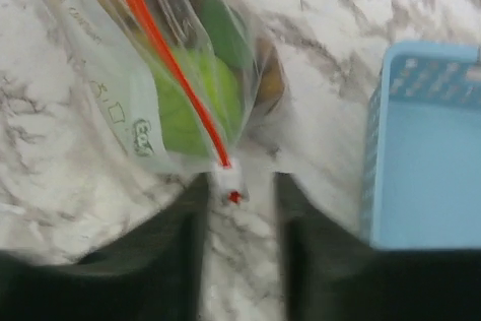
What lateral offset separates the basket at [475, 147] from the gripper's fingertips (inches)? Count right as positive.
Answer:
7.5
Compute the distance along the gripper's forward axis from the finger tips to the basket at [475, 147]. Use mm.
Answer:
119
